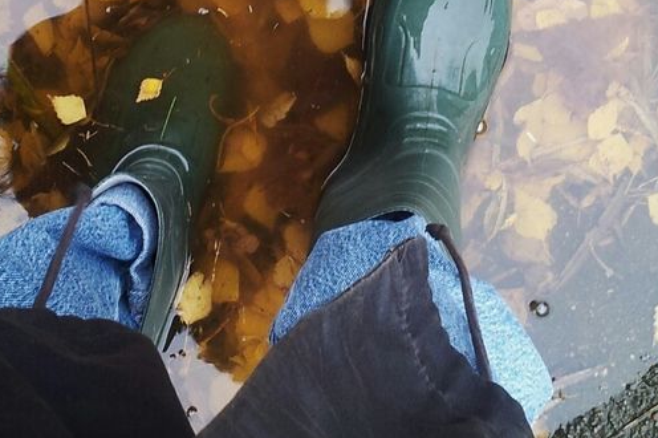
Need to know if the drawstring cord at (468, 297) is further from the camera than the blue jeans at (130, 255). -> no
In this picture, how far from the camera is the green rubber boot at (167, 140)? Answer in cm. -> approx. 92.5 cm
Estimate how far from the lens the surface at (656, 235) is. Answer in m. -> approx. 0.928 m
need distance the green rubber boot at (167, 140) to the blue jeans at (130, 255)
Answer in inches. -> approx. 4.4 in
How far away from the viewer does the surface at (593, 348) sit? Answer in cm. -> approx. 93.2 cm
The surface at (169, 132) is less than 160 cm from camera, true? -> yes
